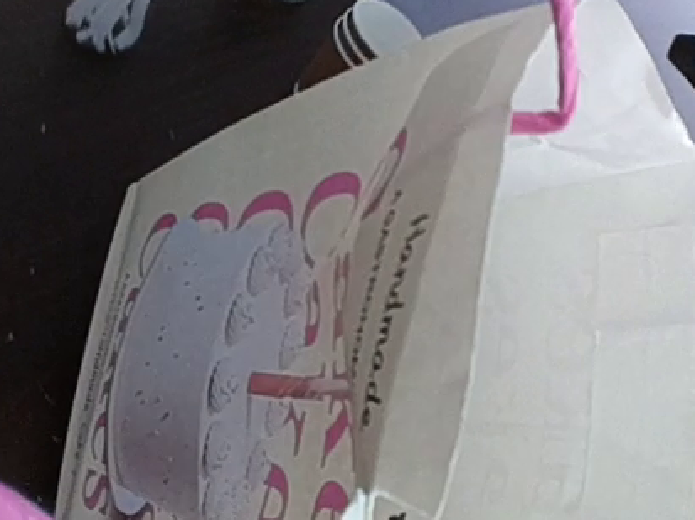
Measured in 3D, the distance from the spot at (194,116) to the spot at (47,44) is 14.4 centimeters.
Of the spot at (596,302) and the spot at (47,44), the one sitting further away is the spot at (47,44).
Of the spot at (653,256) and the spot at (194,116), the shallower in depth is the spot at (653,256).
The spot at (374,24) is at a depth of 47.3 centimeters.
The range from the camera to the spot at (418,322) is 8.8 centimeters.
